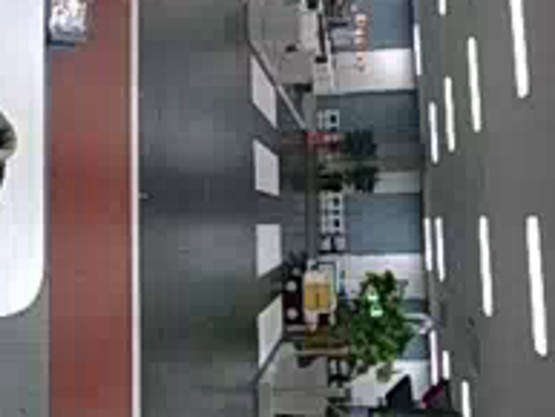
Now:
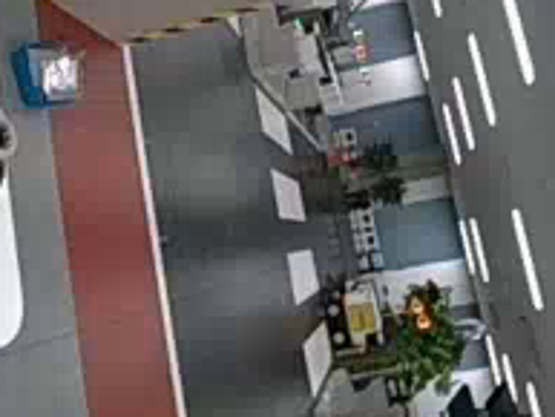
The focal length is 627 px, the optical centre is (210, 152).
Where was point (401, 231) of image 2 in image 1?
[367, 219]
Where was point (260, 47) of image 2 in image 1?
[262, 16]
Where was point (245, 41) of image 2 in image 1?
[249, 8]
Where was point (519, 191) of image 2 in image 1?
[490, 198]
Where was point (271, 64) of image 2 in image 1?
[271, 35]
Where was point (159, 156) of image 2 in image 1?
[150, 112]
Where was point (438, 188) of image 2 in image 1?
[411, 182]
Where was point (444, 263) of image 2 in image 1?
[403, 256]
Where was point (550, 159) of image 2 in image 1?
[527, 173]
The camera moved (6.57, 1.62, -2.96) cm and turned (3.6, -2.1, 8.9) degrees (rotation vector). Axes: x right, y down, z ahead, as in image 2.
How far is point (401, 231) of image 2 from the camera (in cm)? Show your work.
Same point in image 1: (367, 219)
Lens distortion: small
With the camera's turn undone = (367, 219) rotated by (-3.6, 2.1, -8.9) degrees = (405, 232)
Parallax in x = 405 − 401 = 4 px, too small to triangulate
Depth by eye ≈ 1230.9 cm
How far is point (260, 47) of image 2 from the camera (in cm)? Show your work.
Same point in image 1: (262, 16)
Lens distortion: small
With the camera's turn undone = (262, 16) rotated by (-3.6, 2.1, -8.9) degrees = (266, 48)
Parallax in x = 266 − 260 = 6 px, too small to triangulate
Depth by eye ≈ 720.4 cm
